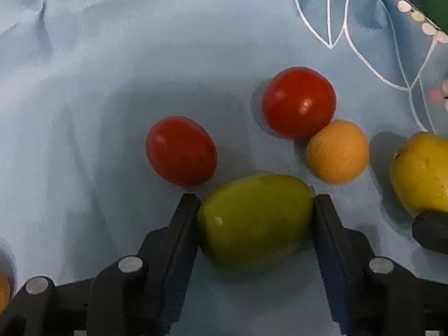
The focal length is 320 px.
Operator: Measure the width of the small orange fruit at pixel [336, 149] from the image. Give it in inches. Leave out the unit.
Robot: 1.0
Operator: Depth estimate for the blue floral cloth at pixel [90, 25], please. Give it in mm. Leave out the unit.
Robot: 153
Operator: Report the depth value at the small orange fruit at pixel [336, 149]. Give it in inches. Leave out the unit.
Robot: 4.8
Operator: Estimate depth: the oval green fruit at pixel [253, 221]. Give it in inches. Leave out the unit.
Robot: 3.9
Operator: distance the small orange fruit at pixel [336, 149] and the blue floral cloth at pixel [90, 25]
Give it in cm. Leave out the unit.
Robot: 14.1
